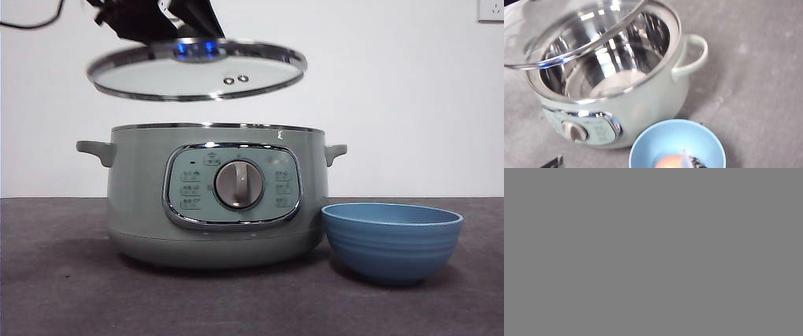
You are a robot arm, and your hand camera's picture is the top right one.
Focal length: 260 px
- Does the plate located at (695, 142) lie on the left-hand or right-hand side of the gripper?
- My answer: right.
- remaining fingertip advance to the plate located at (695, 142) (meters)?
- Still 0.207 meters.
